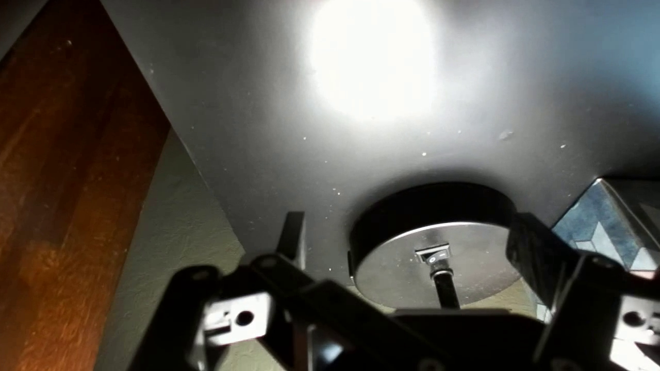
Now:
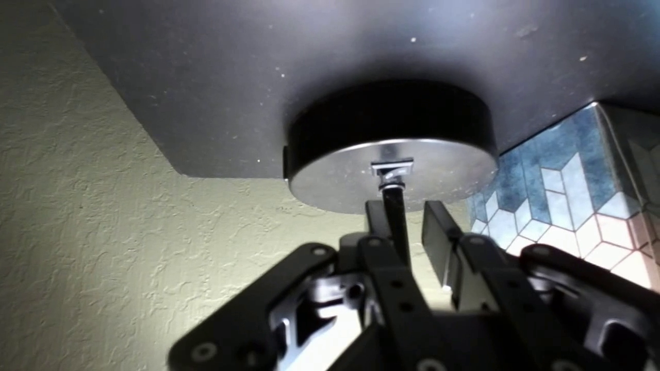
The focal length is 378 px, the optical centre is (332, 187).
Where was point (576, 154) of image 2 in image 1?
[598, 223]
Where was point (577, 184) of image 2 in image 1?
[607, 249]
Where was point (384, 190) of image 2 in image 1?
[435, 277]
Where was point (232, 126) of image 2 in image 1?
[306, 239]
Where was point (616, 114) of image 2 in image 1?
[621, 185]
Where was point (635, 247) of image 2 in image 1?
out of view
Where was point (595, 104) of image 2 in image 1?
[599, 180]
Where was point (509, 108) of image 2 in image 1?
[525, 194]
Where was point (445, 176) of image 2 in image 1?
[485, 257]
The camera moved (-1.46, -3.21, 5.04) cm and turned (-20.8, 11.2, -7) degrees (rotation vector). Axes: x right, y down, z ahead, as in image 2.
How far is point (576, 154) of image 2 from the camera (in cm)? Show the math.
Match in image 1: (598, 223)
Lens distortion: small
Corrected for the turn = (598, 223) rotated by (20.8, -11.2, 7) degrees = (505, 112)
Disparity in x = 505 − 576 = -71 px
Pixels from centre = 505 − 332 = 173 px
Depth = (focal length × move right − pixels from centre × move ahead) / disparity = (378 × (-1.46) − 173 × 5.04) / (-71) = (-551.88 − 871.92) / (-71) = -1423.8 / (-71) = 20.1 cm
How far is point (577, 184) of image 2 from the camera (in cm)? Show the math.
Match in image 1: (607, 249)
Lens distortion: small
Corrected for the turn = (607, 249) rotated by (20.8, -11.2, 7) degrees = (505, 136)
Disparity in x = 505 − 577 = -72 px
Pixels from centre = 505 − 332 = 173 px
Depth = (focal length × move right − pixels from centre × move ahead) / disparity = (378 × (-1.46) − 173 × 5.04) / (-72) = (-551.88 − 871.92) / (-72) = -1423.8 / (-72) = 19.8 cm
